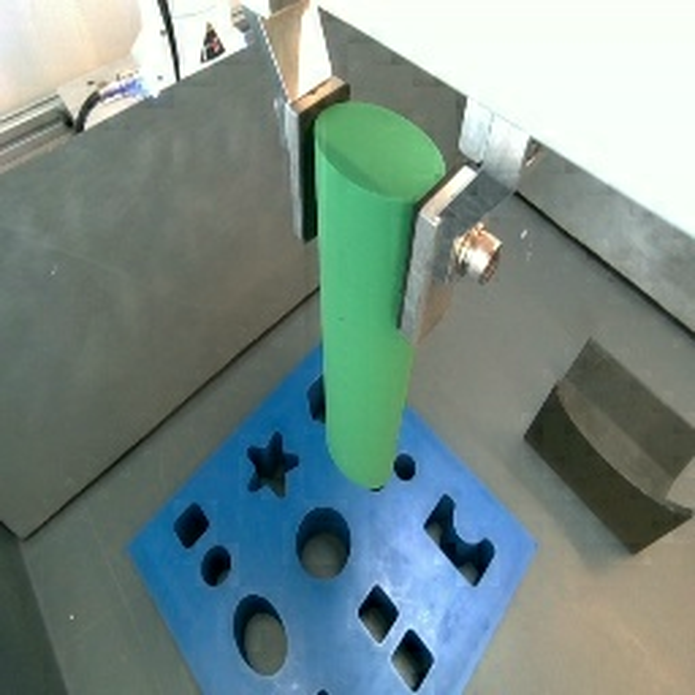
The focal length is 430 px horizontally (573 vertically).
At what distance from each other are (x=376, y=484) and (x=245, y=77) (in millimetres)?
357

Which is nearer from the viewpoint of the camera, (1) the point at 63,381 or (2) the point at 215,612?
(2) the point at 215,612

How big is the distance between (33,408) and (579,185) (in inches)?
25.94

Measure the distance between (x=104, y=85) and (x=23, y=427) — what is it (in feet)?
1.571

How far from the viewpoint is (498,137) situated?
0.317 ft

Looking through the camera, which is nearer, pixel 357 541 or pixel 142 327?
pixel 357 541

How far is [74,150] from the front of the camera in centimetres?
36.5

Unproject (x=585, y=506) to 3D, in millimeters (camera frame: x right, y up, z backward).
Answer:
(230, -109, -395)

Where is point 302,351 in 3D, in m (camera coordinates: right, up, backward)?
(-0.040, -0.001, -0.468)

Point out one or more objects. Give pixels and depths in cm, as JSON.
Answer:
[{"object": "blue block", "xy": [462, 612], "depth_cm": 30.7}, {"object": "tall bright green peg", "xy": [362, 354], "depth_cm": 15.9}]

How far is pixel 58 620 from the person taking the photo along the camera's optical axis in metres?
0.345

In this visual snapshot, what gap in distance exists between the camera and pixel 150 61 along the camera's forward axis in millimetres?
572

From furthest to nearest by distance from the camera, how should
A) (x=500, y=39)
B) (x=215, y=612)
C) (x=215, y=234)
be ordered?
1. (x=215, y=234)
2. (x=215, y=612)
3. (x=500, y=39)

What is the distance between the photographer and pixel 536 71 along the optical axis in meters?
0.069

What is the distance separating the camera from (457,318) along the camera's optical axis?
49.3 centimetres

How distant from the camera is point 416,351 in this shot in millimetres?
472

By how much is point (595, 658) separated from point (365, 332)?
13.07 inches

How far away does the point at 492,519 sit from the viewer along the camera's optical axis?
0.337 metres
